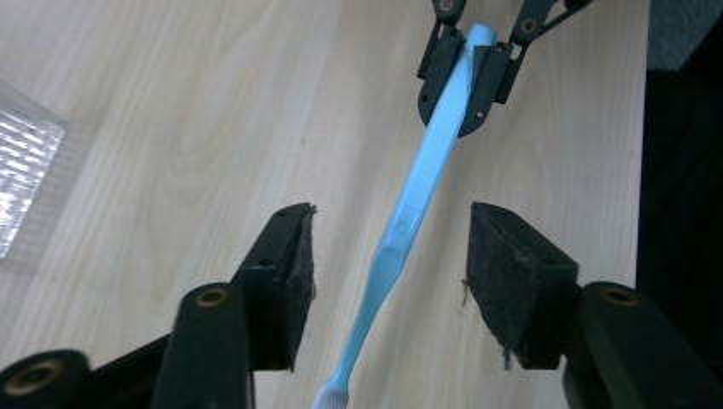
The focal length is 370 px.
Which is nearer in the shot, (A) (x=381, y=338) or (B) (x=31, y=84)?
(A) (x=381, y=338)

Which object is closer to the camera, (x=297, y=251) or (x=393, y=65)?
(x=297, y=251)

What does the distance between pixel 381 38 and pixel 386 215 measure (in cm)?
11.8

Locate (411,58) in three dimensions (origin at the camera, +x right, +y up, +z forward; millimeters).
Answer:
(32, 92, 233)

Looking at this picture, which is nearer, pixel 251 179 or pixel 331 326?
pixel 331 326

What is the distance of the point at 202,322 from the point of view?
0.063m

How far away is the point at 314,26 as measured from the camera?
24.5 centimetres

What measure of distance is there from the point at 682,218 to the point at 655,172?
0.104 ft

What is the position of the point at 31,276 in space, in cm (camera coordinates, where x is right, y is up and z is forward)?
(-18.8, -4.1, 21.0)

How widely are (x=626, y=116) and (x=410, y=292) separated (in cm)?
16.2

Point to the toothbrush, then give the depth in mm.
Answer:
(418, 195), 142 mm

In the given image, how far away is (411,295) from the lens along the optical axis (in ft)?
0.635

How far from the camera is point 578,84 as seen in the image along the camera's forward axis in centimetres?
22.0

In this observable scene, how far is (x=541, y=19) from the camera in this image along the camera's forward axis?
0.457ft

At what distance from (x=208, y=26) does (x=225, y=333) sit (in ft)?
0.828

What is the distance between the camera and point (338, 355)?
18.8 centimetres

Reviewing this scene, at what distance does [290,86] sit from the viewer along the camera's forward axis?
9.20 inches

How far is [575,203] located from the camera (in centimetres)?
20.1
